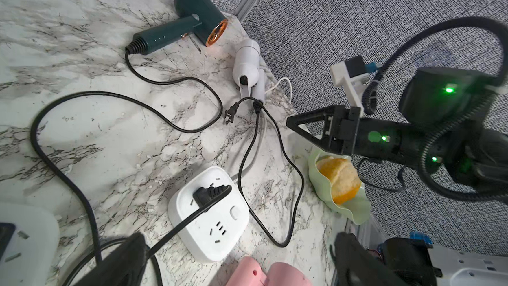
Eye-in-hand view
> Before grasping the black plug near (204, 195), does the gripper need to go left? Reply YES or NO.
YES
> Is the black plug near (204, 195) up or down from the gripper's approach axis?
down
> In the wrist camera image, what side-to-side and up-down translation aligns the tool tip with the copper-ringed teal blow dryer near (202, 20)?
left by 7 cm; up by 10 cm
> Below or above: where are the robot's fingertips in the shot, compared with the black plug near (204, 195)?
below
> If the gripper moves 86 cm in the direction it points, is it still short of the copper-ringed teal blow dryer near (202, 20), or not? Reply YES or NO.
NO
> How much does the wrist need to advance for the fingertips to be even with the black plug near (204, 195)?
approx. 12 cm
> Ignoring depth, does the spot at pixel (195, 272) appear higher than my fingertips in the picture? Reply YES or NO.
NO
